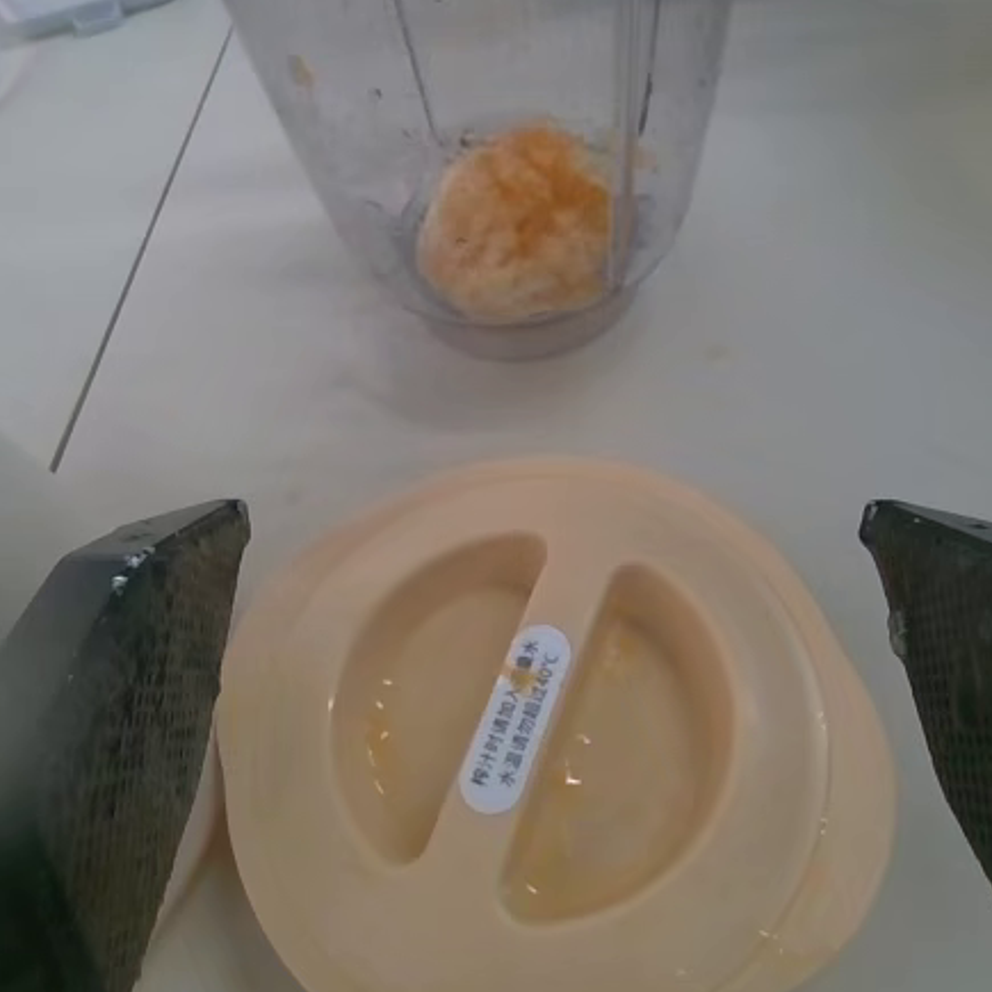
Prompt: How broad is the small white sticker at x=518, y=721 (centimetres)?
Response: about 1.2 cm

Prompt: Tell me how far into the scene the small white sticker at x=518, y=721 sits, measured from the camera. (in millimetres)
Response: about 170 mm

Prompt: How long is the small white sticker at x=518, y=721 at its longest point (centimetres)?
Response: about 3.8 cm

